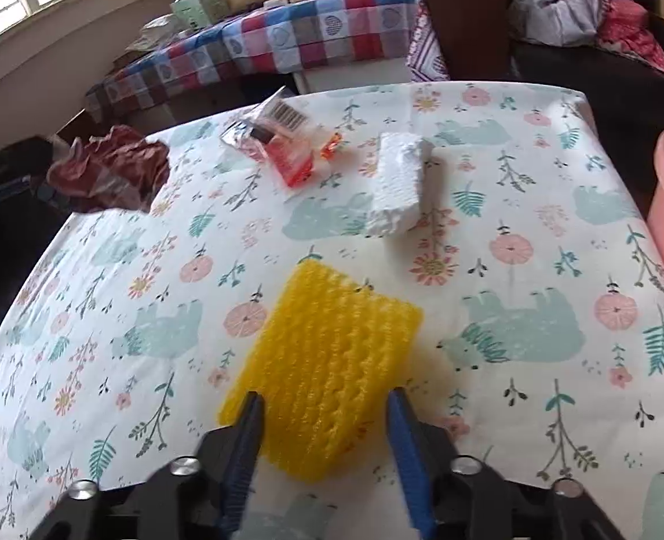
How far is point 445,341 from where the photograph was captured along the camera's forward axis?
14.1 cm

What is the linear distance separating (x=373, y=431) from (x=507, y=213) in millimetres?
135

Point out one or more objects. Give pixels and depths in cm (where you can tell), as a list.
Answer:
- table (526, 250): 16.0 cm
- clear packet (277, 140)
- yellow foam net (329, 354)
- white foam block (399, 186): 19.2 cm

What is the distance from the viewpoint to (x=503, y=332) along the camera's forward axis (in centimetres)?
13.6

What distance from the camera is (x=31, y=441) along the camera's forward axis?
0.147 meters

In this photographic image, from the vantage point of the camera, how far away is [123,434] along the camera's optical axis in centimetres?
14.2

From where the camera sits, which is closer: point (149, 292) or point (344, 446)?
point (344, 446)

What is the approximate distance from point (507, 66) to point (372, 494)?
90.4cm

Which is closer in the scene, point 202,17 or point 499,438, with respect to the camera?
point 499,438

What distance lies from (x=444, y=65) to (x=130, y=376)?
871mm

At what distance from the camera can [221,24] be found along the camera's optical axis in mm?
942

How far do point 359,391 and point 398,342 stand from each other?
0.076 ft

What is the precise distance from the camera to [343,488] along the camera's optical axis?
110 mm

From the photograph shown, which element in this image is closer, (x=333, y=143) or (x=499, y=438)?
(x=499, y=438)

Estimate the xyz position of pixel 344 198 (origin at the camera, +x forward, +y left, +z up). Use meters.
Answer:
(0.216, -0.008, 0.044)

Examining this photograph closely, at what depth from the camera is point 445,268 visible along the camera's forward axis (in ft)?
0.542

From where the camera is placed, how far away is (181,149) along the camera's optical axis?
0.337 m

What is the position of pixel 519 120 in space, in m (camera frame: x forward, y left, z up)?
(0.235, -0.146, 0.121)
